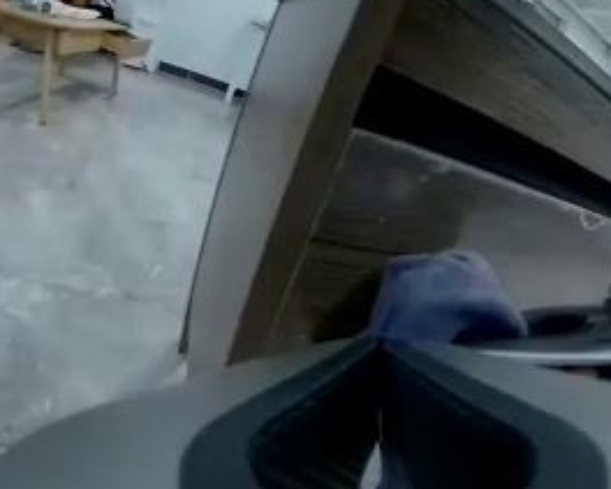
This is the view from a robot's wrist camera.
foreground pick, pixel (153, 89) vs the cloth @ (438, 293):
The cloth @ (438, 293)
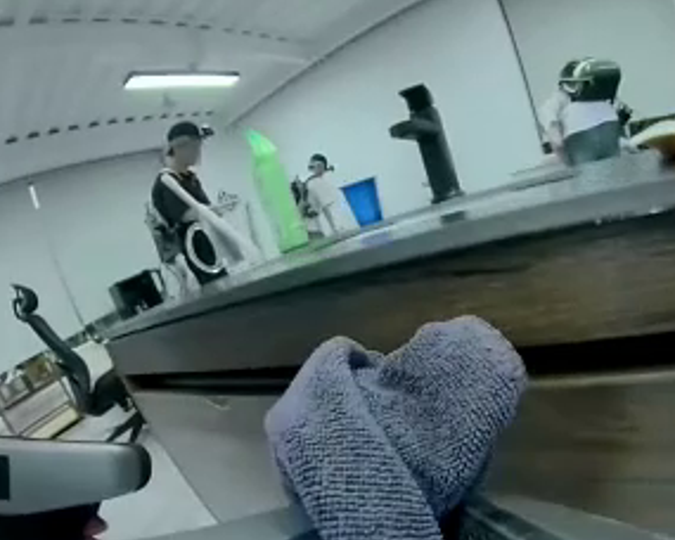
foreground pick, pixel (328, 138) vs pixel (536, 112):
Pixel (536, 112)
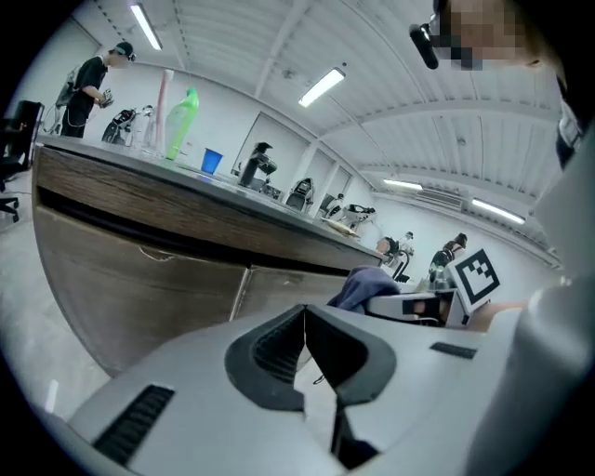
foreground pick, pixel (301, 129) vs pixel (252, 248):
Pixel (252, 248)
